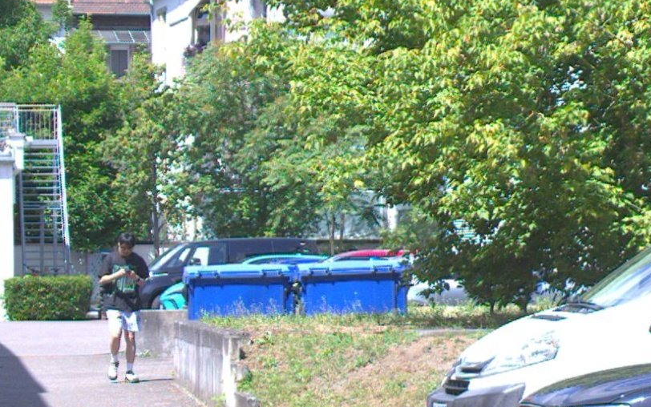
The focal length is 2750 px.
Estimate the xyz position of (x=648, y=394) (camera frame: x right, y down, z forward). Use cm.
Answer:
(159, 93, 1353)

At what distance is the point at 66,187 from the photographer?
73877 mm

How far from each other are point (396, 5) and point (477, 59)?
13.0 feet

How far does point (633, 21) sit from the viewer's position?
23531mm

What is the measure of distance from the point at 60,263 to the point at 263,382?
53.8m

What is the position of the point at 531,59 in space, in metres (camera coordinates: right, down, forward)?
(1.74, -1.21, 23.08)

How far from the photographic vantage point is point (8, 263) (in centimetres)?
7189

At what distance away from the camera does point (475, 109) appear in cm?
2369

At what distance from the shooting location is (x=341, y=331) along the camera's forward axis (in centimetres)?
2760

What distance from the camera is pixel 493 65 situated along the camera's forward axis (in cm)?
2397

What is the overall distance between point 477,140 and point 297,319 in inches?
223

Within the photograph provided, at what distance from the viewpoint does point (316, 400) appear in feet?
80.3

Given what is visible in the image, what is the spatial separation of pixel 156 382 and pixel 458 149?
8316 millimetres

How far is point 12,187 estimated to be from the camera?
67.7m

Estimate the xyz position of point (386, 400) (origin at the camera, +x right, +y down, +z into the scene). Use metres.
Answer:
(0.53, 1.71, 23.96)

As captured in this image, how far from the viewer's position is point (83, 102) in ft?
257
